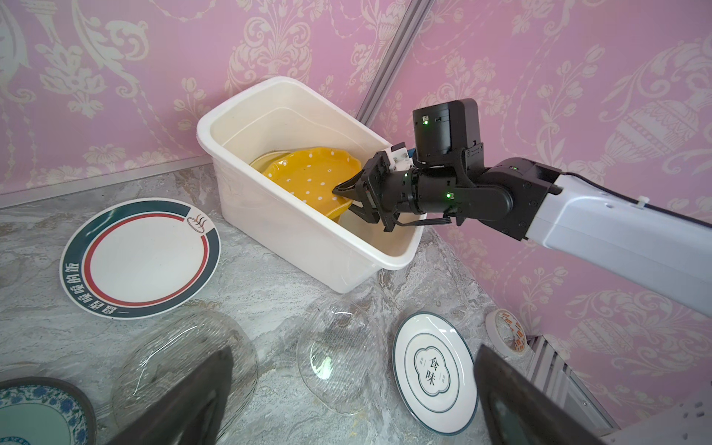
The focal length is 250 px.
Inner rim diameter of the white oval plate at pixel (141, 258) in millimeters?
about 164mm

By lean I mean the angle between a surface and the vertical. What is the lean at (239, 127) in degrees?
about 6 deg

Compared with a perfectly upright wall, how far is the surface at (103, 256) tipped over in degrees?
about 78 deg

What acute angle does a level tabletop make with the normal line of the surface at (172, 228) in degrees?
about 77 deg

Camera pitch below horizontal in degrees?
about 48 deg

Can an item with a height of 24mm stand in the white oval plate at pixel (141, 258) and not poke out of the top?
nope

